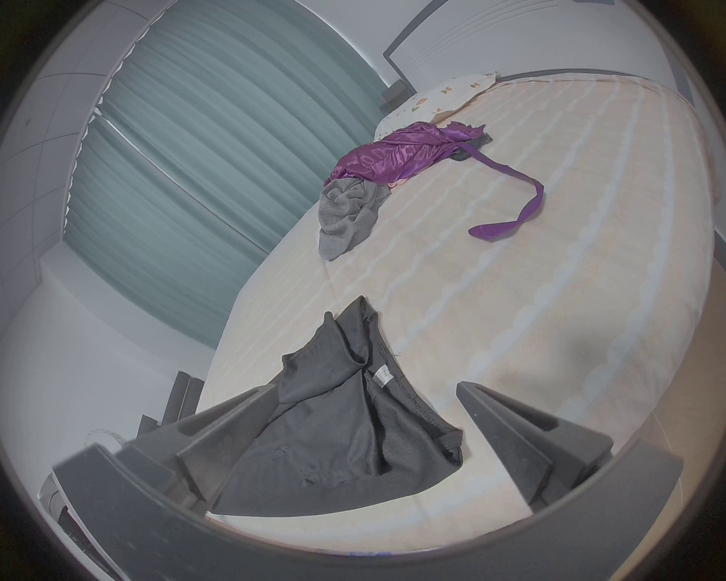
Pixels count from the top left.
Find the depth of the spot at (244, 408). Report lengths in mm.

The camera is 62 mm from the spot at (244, 408).

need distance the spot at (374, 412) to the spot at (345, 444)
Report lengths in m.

roughly 0.047 m

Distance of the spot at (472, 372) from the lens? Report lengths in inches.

It's 5.7 in away.

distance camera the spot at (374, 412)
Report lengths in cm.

17.4 cm from the camera.

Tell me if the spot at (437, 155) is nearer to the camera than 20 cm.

No.

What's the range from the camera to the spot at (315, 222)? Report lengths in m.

Its depth is about 0.833 m.

